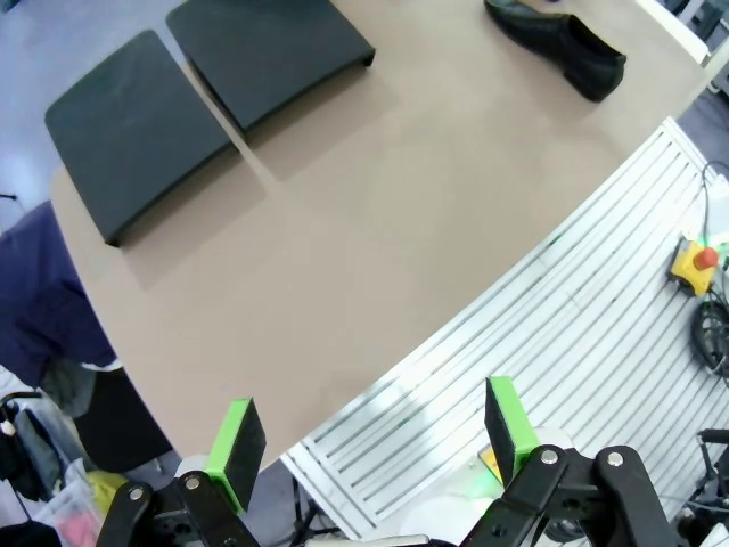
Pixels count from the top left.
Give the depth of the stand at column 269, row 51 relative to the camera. About 49.5 centimetres
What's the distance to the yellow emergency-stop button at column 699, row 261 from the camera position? About 57.0 centimetres
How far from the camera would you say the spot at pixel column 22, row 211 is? About 157.2 centimetres
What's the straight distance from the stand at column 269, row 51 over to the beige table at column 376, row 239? About 29.9 centimetres
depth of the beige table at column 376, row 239 About 52.4 centimetres
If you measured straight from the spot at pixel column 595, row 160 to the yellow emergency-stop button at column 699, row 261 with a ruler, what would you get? About 28.9 centimetres
